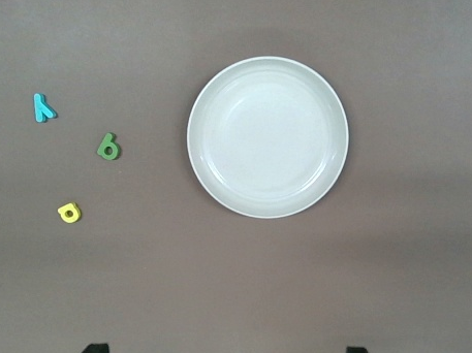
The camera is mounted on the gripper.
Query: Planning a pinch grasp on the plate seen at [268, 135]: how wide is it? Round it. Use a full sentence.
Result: The width across the plate seen at [268, 135] works out to 20 cm.
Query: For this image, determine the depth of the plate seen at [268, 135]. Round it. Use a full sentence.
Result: Looking through the camera, the plate seen at [268, 135] is about 51 cm away.
